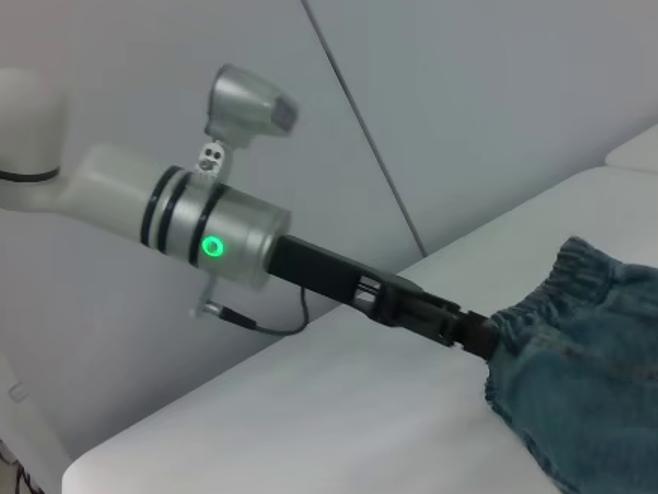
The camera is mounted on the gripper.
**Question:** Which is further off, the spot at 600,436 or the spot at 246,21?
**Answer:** The spot at 246,21, I'd say.

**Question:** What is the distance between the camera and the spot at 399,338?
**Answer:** Around 29.8 in.

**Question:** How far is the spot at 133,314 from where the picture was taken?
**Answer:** About 33.1 in from the camera.

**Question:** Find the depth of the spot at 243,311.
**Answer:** About 34.4 in from the camera.

